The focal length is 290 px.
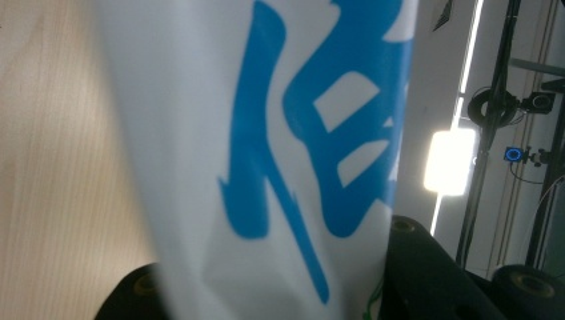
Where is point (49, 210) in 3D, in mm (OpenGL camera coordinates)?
(-165, -36, -204)

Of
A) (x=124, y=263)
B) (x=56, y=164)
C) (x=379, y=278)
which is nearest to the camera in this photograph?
(x=379, y=278)

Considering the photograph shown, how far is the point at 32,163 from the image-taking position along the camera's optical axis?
0.595 feet

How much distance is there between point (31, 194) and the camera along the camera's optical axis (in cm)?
18.4

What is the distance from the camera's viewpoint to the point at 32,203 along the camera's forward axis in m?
0.19

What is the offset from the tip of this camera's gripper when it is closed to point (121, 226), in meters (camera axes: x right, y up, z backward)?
(-0.191, -0.069, -0.215)

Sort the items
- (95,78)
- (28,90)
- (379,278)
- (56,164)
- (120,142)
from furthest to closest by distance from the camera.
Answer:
(120,142)
(95,78)
(56,164)
(28,90)
(379,278)

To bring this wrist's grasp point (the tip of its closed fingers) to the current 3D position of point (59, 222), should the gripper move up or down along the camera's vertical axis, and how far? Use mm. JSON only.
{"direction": "down", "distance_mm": 40}

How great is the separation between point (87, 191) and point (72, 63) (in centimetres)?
10.6

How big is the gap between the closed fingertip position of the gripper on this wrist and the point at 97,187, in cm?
23.3

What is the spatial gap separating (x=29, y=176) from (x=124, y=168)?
13.1 cm

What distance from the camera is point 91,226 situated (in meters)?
0.26

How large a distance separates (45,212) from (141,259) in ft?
0.78

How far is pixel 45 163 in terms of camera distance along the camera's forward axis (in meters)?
0.19

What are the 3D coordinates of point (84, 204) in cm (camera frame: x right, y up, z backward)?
(-16.8, -3.8, -24.5)

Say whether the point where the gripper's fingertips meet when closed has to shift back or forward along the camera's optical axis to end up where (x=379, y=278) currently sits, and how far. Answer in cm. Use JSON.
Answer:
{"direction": "back", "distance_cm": 5.0}

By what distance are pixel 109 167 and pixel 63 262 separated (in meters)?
0.09

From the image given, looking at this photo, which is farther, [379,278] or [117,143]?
[117,143]

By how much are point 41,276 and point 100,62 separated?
168 millimetres

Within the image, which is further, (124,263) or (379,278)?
(124,263)

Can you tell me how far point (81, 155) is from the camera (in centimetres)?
23.1

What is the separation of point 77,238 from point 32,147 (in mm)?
100

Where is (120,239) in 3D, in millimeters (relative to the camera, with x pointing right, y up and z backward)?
(-184, -91, -328)

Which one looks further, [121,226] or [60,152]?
[121,226]

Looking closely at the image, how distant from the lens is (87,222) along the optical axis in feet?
0.83

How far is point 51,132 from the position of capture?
0.19 m

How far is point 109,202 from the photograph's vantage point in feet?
0.95
